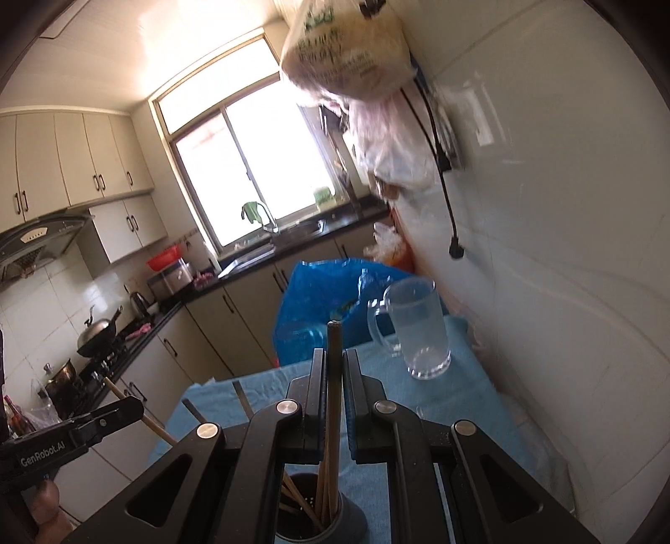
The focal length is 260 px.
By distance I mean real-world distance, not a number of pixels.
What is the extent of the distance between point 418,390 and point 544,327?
22.9 centimetres

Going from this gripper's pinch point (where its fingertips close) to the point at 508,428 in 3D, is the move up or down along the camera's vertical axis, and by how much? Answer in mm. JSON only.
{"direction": "down", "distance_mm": 144}

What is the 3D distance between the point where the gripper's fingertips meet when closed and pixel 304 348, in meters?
0.637

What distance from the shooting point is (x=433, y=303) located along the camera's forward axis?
336 mm

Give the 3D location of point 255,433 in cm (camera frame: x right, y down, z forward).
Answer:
(-2.3, 4.4, 6.7)

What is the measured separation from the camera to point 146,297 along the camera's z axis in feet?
5.750

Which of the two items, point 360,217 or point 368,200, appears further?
point 368,200

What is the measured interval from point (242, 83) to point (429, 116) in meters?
1.978

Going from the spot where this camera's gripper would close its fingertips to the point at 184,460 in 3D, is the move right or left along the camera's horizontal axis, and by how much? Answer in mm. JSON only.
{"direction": "left", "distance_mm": 44}

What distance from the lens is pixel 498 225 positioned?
345mm

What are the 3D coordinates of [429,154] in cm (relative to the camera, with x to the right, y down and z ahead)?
(20.5, -27.8, 44.7)

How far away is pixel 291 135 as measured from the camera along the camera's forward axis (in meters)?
1.691

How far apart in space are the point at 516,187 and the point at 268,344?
64.67 inches

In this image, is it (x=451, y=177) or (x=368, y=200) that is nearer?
(x=451, y=177)

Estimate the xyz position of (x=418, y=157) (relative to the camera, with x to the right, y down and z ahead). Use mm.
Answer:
(186, -280, 468)

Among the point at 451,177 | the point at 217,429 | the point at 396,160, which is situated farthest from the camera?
the point at 396,160

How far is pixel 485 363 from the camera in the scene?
608mm

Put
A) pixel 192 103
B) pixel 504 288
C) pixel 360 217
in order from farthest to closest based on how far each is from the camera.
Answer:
pixel 192 103 → pixel 360 217 → pixel 504 288

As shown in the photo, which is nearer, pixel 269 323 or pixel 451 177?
pixel 451 177

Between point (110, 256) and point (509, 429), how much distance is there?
1.980 metres

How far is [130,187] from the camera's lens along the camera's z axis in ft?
4.626

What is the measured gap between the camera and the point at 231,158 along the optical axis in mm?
1767

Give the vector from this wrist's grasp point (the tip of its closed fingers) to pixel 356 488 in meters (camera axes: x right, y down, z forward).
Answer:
(0.034, 0.221, 0.128)

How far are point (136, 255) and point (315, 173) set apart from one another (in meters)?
1.659

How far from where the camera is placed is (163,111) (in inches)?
60.07

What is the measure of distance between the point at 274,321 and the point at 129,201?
1515 mm

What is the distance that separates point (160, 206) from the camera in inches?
70.24
